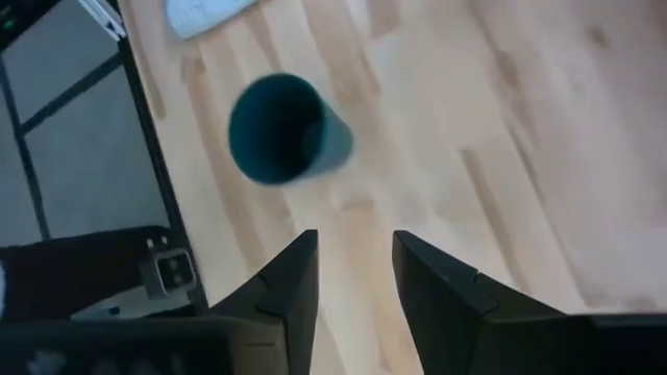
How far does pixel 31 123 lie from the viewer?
1674 mm

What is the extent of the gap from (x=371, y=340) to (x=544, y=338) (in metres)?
0.312

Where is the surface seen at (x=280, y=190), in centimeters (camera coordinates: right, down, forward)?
(-5.5, 0.3, 36.3)

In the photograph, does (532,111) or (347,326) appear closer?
(532,111)

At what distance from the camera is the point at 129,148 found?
1380 mm

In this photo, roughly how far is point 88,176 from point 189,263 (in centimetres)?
144.0

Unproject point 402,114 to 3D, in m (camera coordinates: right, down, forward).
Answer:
(0.066, -0.069, 0.318)

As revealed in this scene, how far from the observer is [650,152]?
25.4 cm

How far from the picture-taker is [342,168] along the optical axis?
339 millimetres

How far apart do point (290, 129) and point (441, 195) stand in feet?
0.503

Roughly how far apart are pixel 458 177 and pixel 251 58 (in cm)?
25.2

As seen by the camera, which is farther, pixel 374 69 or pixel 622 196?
pixel 374 69

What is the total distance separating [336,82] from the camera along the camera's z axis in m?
0.340

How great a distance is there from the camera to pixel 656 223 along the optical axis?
0.830ft

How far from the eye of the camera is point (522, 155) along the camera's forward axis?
0.930ft

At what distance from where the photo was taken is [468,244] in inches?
11.76

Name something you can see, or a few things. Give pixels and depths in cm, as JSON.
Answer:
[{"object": "cup", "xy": [282, 128], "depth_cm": 31.2}]

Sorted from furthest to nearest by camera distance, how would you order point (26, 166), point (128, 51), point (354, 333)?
1. point (26, 166)
2. point (128, 51)
3. point (354, 333)
